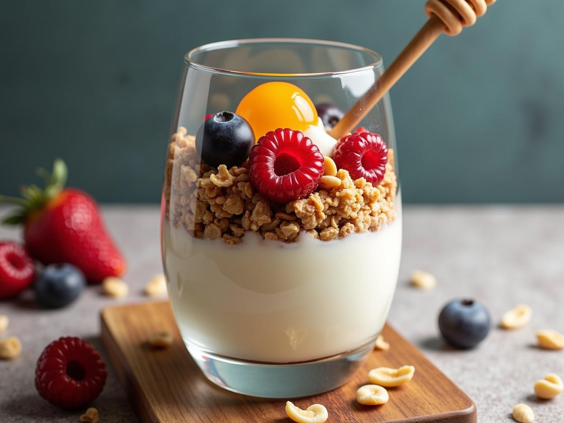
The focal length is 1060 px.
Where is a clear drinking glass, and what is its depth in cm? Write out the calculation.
Location: (265, 247)
Edges: (271, 38), (285, 397)
Size in the image = √((285 - 271)² + (397 - 38)²) = 359 px
Real size ≈ 10.9 cm
Depth = focal length · real size / size in the image = 1060 · 10.9 / 359 = 32.2 cm
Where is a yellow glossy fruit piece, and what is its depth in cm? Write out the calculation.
Location: (277, 108)
Edges: (237, 108), (314, 109)
Size in the image = √((314 - 237)² + (109 - 108)²) = 77 px
Real size ≈ 2.3 cm
Depth = focal length · real size / size in the image = 1060 · 2.3 / 77 = 31.7 cm
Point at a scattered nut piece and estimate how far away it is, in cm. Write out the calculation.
Location: (391, 376)
Edges: (368, 378), (414, 372)
Size in the image = √((414 - 368)² + (378 - 372)²) = 46 px
Real size ≈ 1.5 cm
Depth = focal length · real size / size in the image = 1060 · 1.5 / 46 = 34.6 cm
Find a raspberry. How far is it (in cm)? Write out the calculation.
Location: (285, 165)
Edges: (249, 164), (322, 167)
Size in the image = √((322 - 249)² + (167 - 164)²) = 73 px
Real size ≈ 2.1 cm
Depth = focal length · real size / size in the image = 1060 · 2.1 / 73 = 30.5 cm
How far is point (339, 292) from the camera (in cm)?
32.2
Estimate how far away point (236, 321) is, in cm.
32.1
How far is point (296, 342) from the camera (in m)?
0.32
